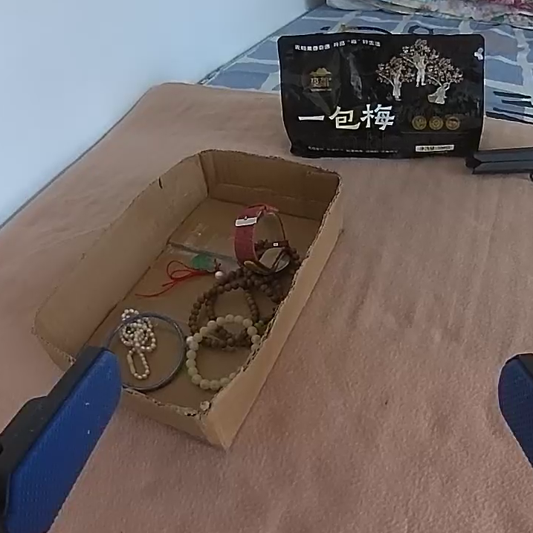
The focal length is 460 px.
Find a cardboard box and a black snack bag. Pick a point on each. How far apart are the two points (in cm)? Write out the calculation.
Cardboard box: at (183, 215), depth ~ 46.7 cm
Black snack bag: at (357, 94), depth ~ 51.3 cm
Gap in the image plane ~ 23.4 cm
Depth gap = 51.3 - 46.7 = 4.6 cm
Straight-line distance = sqrt(gap in the image plane**2 + depth gap**2) = sqrt(23.4**2 + 4.6**2) = 23.8 cm
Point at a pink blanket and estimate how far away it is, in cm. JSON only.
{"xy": [374, 517], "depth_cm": 23.6}
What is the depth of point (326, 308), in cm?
37.6
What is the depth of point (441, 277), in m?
0.390
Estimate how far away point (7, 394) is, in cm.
31.5
